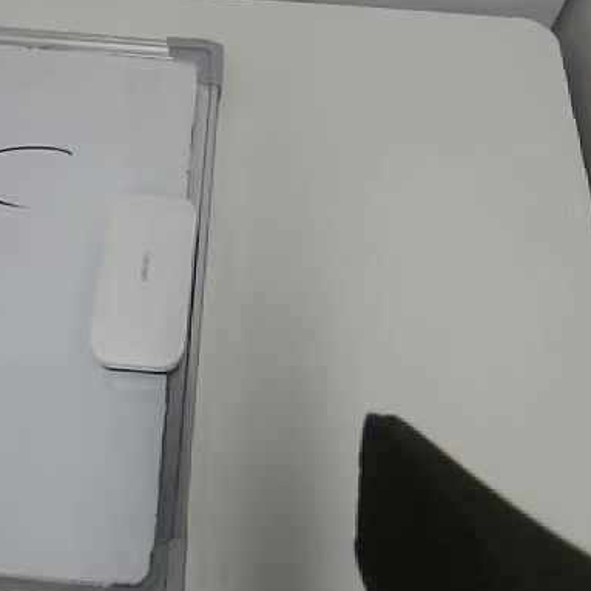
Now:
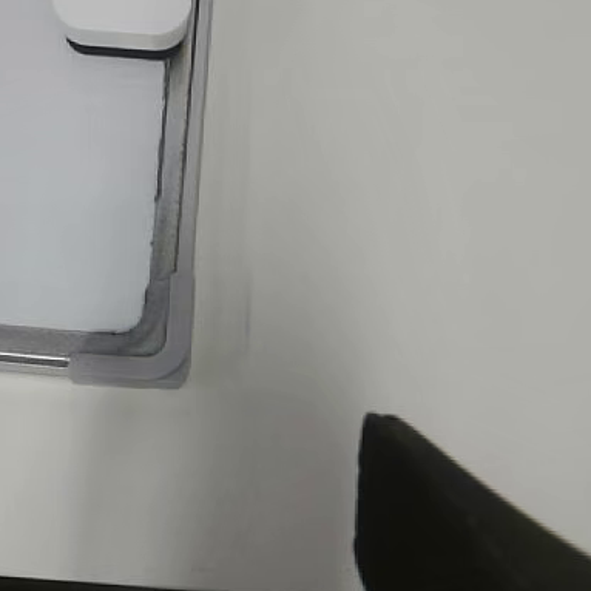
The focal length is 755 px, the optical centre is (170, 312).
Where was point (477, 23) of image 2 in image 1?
[387, 342]
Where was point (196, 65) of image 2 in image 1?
[189, 375]
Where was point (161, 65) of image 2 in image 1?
[163, 378]
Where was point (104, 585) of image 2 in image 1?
out of view
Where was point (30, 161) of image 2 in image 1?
[70, 450]
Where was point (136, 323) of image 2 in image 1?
[144, 577]
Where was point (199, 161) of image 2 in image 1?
[189, 448]
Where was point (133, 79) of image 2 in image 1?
[143, 387]
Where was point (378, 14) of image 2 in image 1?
[317, 335]
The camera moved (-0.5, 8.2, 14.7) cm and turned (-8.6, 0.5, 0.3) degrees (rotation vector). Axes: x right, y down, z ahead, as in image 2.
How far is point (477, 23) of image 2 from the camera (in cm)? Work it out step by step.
Match in image 1: (387, 342)
Lens distortion: small
Without the rotation = (387, 342) rotated by (8.6, -0.5, -0.3) degrees = (381, 227)
Disparity in y = 227 − 23 = 204 px
Pixels from centre = 227 − 312 = -85 px
Depth = (focal length × move down − pixels from centre × move ahead) ÷ disparity = (755 × 8.2 − (-85) × 14.7) ÷ 204 = (6191 − (-1249.5)) ÷ 204 = 7440.5 ÷ 204 = 36.5 cm
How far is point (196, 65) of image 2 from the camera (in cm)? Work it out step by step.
Match in image 1: (189, 375)
Lens distortion: small
Without the rotation = (189, 375) rotated by (8.6, -0.5, -0.3) degrees = (182, 261)
Disparity in y = 261 − 65 = 196 px
Pixels from centre = 261 − 312 = -51 px
Depth = (focal length × move down − pixels from centre × move ahead) ÷ disparity = (755 × 8.2 − (-51) × 14.7) ÷ 196 = (6191 − (-749.7)) ÷ 196 = 6940.7 ÷ 196 = 35.4 cm
